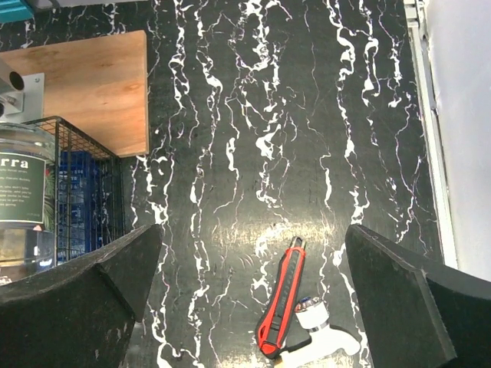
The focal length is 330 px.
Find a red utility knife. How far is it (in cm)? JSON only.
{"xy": [273, 326], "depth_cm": 42.8}
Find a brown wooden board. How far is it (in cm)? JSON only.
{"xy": [94, 68], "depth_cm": 55.3}
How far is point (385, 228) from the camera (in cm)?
46.4
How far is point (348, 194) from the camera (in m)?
0.480
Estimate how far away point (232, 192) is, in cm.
49.4
